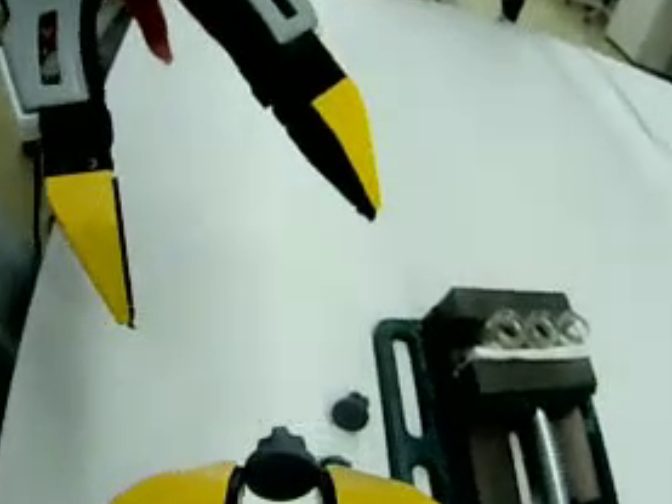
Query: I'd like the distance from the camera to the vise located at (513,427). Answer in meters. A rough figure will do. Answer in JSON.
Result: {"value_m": 0.24}
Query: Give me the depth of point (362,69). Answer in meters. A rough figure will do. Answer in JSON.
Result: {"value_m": 0.47}
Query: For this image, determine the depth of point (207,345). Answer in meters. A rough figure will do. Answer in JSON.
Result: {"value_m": 0.25}
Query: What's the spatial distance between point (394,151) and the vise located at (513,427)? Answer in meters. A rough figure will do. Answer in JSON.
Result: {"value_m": 0.23}
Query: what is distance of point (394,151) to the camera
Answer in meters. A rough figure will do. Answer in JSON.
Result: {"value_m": 0.40}
